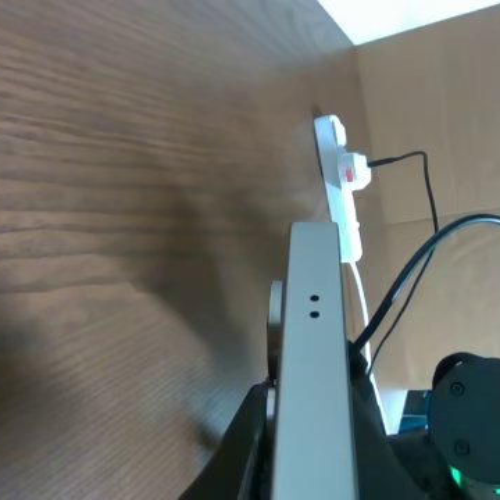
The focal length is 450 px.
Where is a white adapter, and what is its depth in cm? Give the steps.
Pixel: (346, 171)
Edge pixels: (335, 117), (362, 252)
Apparent size = √((362 - 335)² + (252 - 117)²) = 138 px
True size ≈ 20.1 cm
Depth = focal length · true size / apparent size = 450 · 20.1 / 138 = 65.5 cm
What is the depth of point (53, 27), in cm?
22.1
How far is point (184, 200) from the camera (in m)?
0.310
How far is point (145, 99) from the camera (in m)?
0.283
